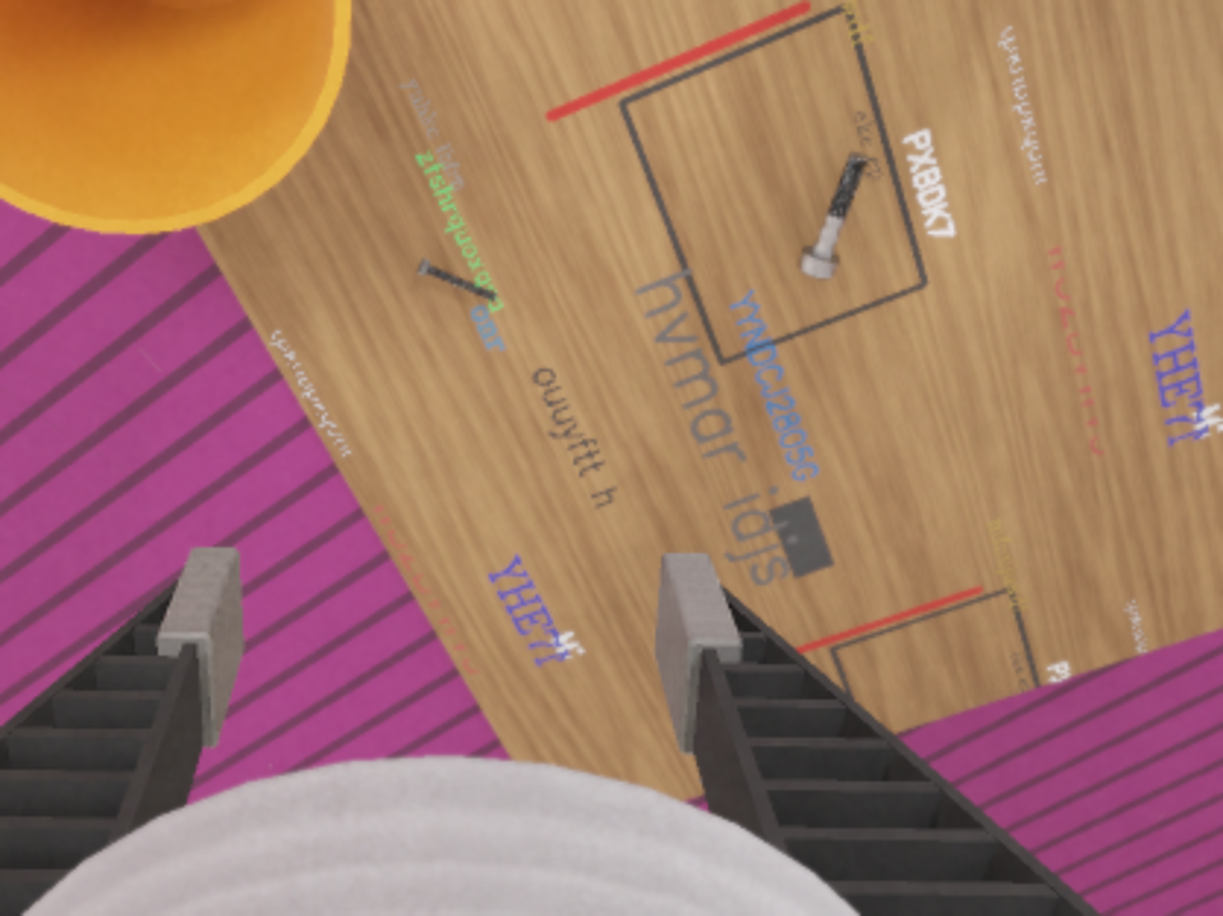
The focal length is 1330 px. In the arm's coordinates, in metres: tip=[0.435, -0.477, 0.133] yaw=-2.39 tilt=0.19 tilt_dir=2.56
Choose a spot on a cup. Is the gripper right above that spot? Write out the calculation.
Cup: at (106, 27)
Spot straight below the gripper: (417, 64)
Error right in the image ≈ -0.078 m
Error up in the image ≈ 0.019 m
Image right, in the arm's axes = (cos(yaw), sin(yaw)) = (cos(-2.39), sin(-2.39)) = (-0.731, -0.683)
Image up, in the arm's axes = (-sin(yaw), cos(yaw)) = (0.683, -0.731)
Move = error right · image right + error up · image up = -0.078 · (-0.731, -0.683) + 0.019 · (0.683, -0.731) = (0.070, 0.039) m
Goal = tip + move = (0.435, -0.477) + (0.070, 0.039) = (0.505, -0.438) m
Distance to move = √(0.070² + 0.039²) = 0.080 m
Lined up (within 0.02 m)? 0.080 ≥ 0.02, so no
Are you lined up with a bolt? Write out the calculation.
Bolt: at (454, 279)
Spot straight below the gripper: (417, 64)
Error right in the image ≈ 0.011 m
Error up in the image ≈ -0.065 m
Image right, in the arm's axes = (cos(yaw), sin(yaw)) = (cos(-2.39), sin(-2.39)) = (-0.731, -0.683)
Image up, in the arm's axes = (-sin(yaw), cos(yaw)) = (0.683, -0.731)
Move = error right · image right + error up · image up = 0.011 · (-0.731, -0.683) + (-0.065) · (0.683, -0.731) = (-0.052, 0.040) m
Goal = tip + move = (0.435, -0.477) + (-0.052, 0.040) = (0.383, -0.437) m
Distance to move = √((-0.052)² + 0.040²) = 0.066 m
Lined up (within 0.02 m)? 0.066 ≥ 0.02, so no
